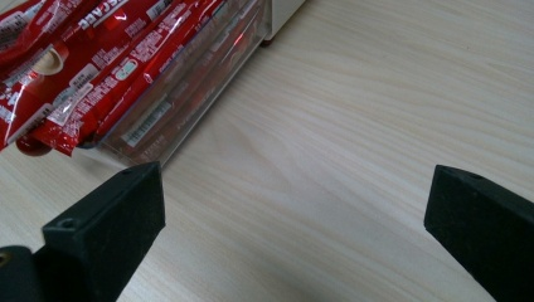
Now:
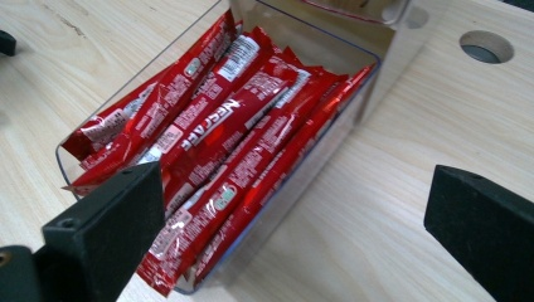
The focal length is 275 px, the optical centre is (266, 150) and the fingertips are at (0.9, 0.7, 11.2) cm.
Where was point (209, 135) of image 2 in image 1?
[109, 19]
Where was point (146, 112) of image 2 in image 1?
[47, 9]
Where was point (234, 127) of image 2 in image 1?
[136, 14]
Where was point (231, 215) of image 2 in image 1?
[132, 84]
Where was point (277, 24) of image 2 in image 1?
out of view
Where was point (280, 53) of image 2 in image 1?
out of view
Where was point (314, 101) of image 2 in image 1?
out of view
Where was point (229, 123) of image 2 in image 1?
[129, 9]
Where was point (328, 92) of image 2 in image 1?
out of view
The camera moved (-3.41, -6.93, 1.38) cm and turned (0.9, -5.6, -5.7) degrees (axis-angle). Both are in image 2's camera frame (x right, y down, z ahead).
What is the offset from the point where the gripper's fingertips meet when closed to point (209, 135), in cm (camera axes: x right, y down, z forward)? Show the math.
Match in image 1: (109, 19)
Lens distortion: small
Without the rotation = (109, 19) rotated by (-0.9, 5.6, 5.7) degrees = (156, 17)
Disparity in y = 17 - 135 = -118 px
Pixels from centre = 17 - 150 = -133 px
Depth = (focal length · move down - pixels from centre · move ahead) / disparity = (275 · (-6.93) - (-133) · 1.38) / (-118) = (-1905.75 - (-183.54)) / (-118) = -1722.21 / (-118) = 14.6 cm
Right of the camera = (x - centre x) · depth / focal length = (209 - 266) · 14.6 / 275 = -3.0 cm
Down from the camera = (y - centre y) · depth / focal length = (135 - 150) · 14.6 / 275 = -0.8 cm
Offset = (right, down, depth) - fingertips = (-3.0, -0.8, 14.6) - (0.9, 0.7, 11.2) = (-3.9, -1.5, 3.4) cm
Is that point where the fingertips would close? no
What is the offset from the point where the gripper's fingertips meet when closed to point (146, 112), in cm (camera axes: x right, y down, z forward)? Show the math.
Match in image 1: (47, 9)
Lens distortion: small
Without the rotation = (47, 9) rotated by (-0.9, 5.6, 5.7) degrees = (103, 5)
Disparity in y = 5 - 112 = -107 px
Pixels from centre = 5 - 150 = -145 px
Depth = (focal length · move down - pixels from centre · move ahead) / disparity = (275 · (-6.93) - (-145) · 1.38) / (-107) = (-1905.75 - (-200.1)) / (-107) = -1705.65 / (-107) = 15.9 cm
Right of the camera = (x - centre x) · depth / focal length = (146 - 266) · 15.9 / 275 = -6.9 cm
Down from the camera = (y - centre y) · depth / focal length = (112 - 150) · 15.9 / 275 = -2.2 cm
Offset = (right, down, depth) - fingertips = (-6.9, -2.2, 15.9) - (0.9, 0.7, 11.2) = (-7.8, -2.9, 4.7) cm
Is that point where the fingertips would close? no
